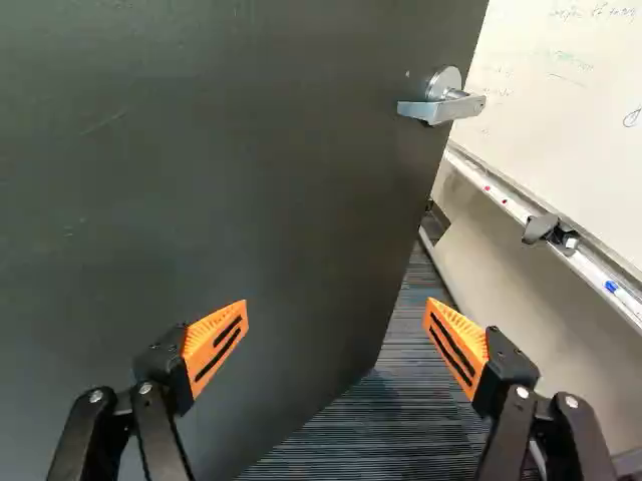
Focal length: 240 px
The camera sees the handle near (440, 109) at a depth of 32 centimetres.
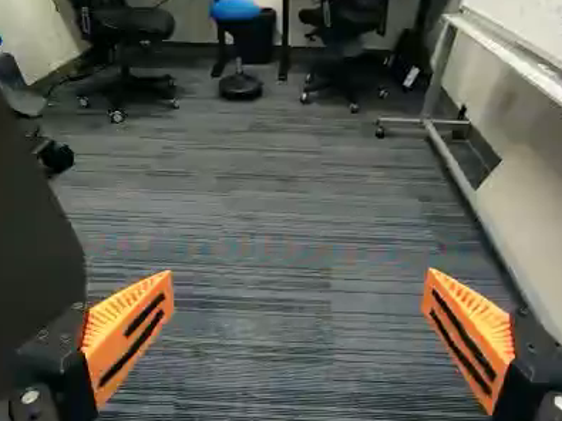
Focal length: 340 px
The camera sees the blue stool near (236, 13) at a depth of 203 centimetres.
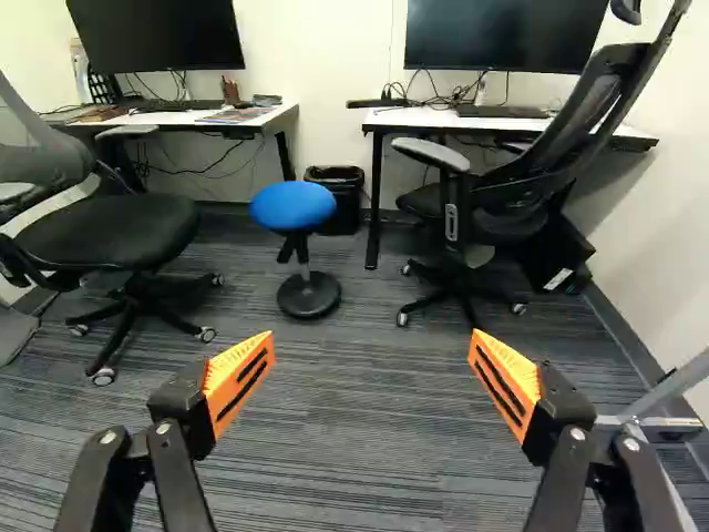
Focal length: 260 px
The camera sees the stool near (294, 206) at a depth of 93 centimetres.
